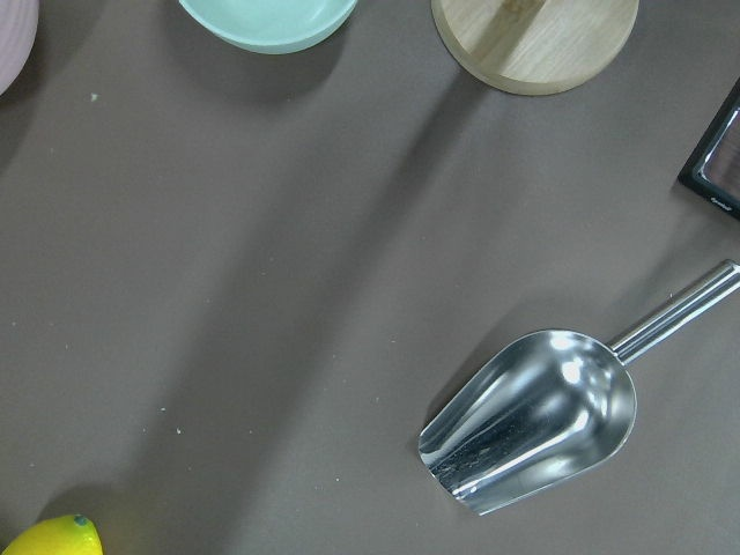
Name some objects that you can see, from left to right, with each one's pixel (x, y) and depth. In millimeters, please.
- pink ribbed bowl: [19, 19], 323 mm
- round wooden stand: [513, 46], 376 mm
- metal scoop: [553, 406], 360 mm

